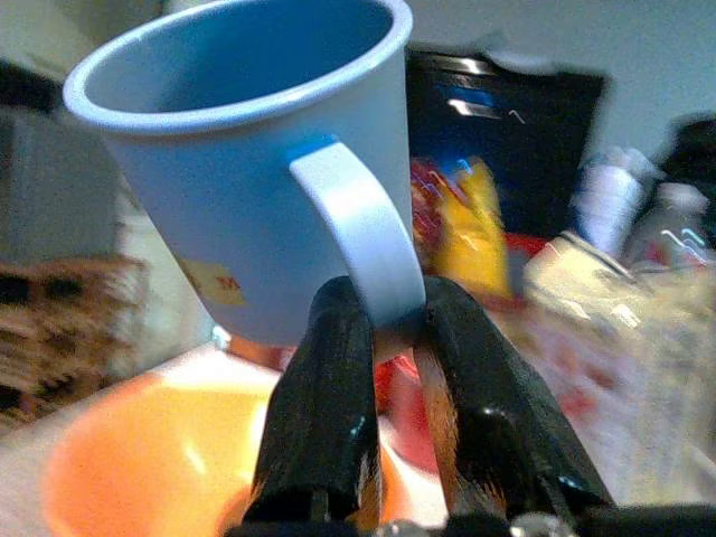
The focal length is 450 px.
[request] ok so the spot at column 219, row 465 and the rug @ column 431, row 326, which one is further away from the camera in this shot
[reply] I don't see a rug.
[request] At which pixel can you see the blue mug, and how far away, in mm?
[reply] column 252, row 168, 91 millimetres
